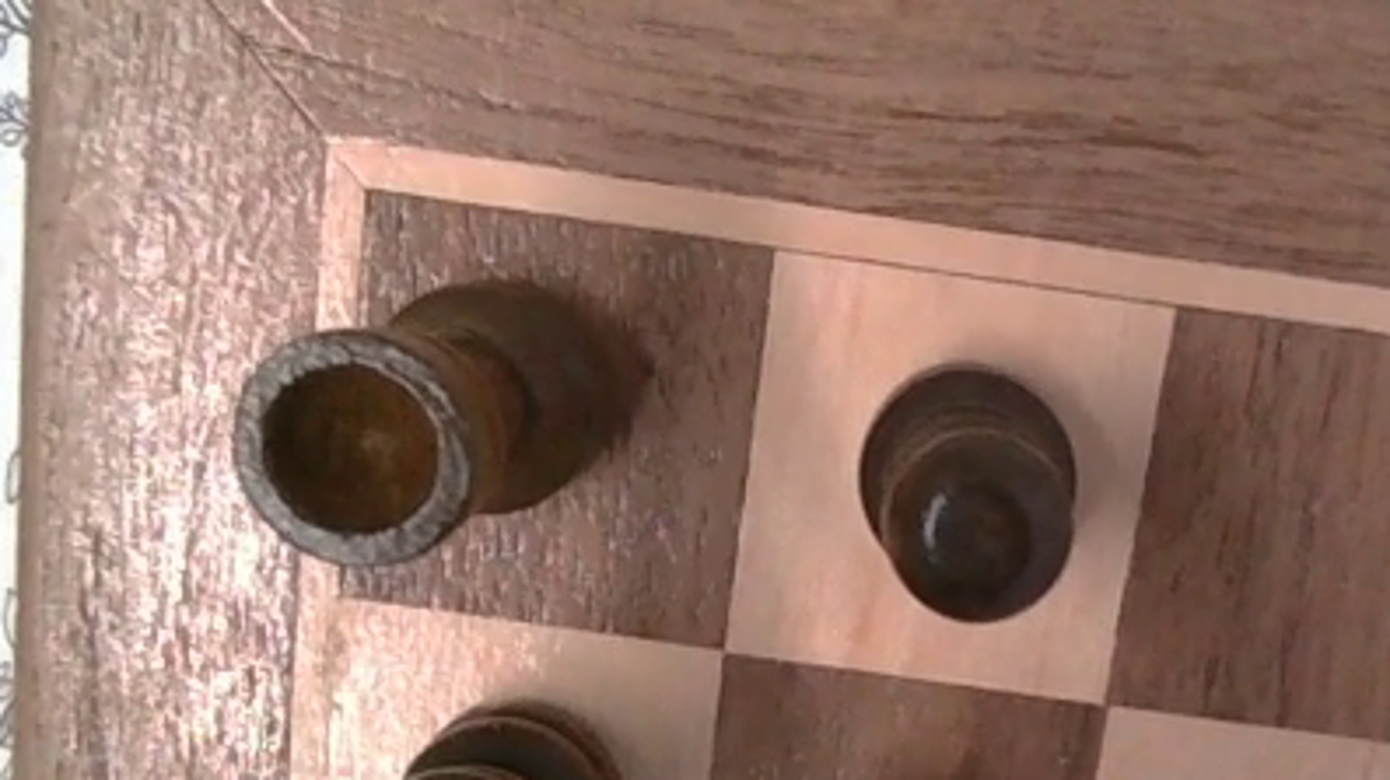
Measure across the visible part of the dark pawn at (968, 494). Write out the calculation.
Actual size ≈ 1.3 cm
Opposite edges: (863, 494), (1073, 494)
Size in pixels = 1073 - 863 = 210 px
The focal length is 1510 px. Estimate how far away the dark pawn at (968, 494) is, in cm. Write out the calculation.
Distance from the camera = focal length · actual size / size in pixels = 1510 · 1.3 / 210 = 9.3 cm
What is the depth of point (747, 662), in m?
0.115
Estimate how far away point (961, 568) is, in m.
0.087
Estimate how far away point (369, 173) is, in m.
0.108
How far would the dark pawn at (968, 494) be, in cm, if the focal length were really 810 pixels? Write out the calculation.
Distance from the camera = focal length · actual size / size in pixels = 810 · 1.3 / 210 = 5.0 cm
